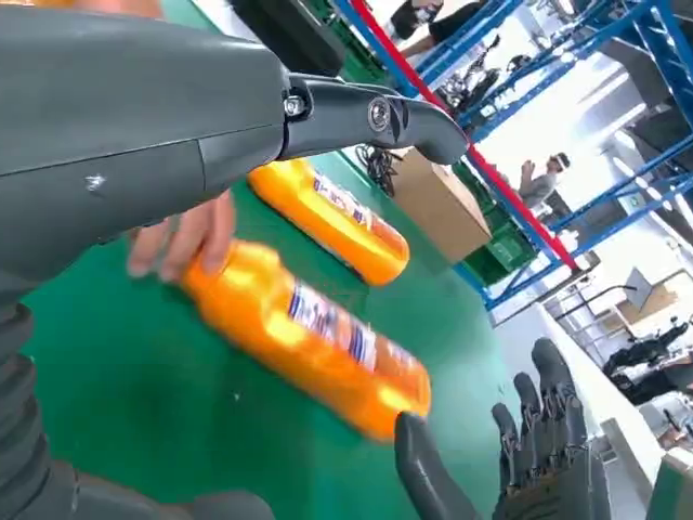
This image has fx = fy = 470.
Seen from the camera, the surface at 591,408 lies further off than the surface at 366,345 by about 89.5 centimetres.
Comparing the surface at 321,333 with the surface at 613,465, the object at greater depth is the surface at 613,465.
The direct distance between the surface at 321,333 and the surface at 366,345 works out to 4.8 centimetres.
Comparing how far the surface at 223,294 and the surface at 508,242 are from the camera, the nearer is the surface at 223,294.
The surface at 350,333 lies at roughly 37.6 centimetres from the camera.
